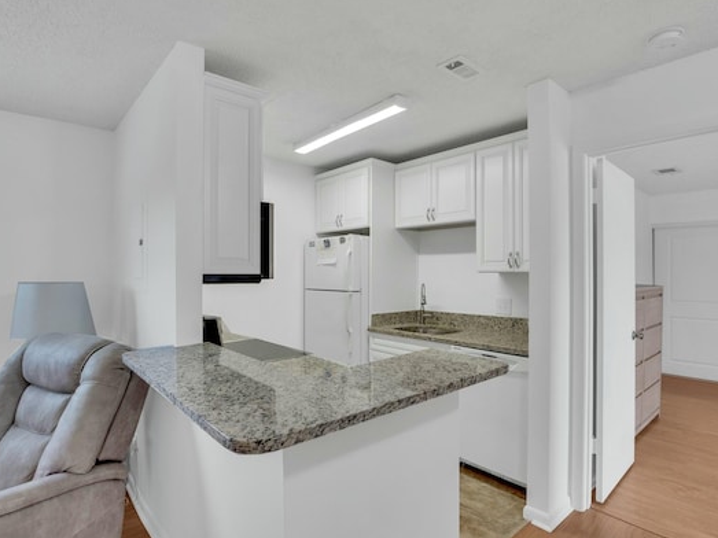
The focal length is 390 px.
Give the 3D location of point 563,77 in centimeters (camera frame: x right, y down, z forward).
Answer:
(112, -105, 217)

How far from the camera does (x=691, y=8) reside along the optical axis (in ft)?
5.23

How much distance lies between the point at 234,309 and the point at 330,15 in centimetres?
258

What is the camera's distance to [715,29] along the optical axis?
5.65 ft

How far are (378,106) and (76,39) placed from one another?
1.58 metres

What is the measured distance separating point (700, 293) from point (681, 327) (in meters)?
0.51

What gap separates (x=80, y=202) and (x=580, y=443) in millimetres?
3783

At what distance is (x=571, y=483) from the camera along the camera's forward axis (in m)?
2.33

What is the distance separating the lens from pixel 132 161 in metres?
2.52

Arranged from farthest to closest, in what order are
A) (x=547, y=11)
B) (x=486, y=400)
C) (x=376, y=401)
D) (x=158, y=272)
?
(x=486, y=400) → (x=158, y=272) → (x=547, y=11) → (x=376, y=401)

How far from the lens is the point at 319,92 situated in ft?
7.75

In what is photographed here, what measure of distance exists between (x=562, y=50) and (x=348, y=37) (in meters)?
1.03

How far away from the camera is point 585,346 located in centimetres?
228

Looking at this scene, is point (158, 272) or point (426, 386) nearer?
point (426, 386)

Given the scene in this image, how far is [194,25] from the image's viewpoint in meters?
1.72

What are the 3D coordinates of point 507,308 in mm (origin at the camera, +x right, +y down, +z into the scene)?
(1214, 323, 3228)

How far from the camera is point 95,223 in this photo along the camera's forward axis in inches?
119

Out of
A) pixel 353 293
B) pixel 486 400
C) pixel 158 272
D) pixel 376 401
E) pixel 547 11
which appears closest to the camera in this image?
pixel 376 401

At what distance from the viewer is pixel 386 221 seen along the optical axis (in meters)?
3.63

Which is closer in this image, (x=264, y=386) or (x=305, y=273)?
(x=264, y=386)

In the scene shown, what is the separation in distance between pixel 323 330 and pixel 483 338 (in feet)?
4.83

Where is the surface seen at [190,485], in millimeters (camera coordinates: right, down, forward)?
(-706, 903, 1629)

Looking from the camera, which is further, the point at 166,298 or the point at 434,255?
the point at 434,255
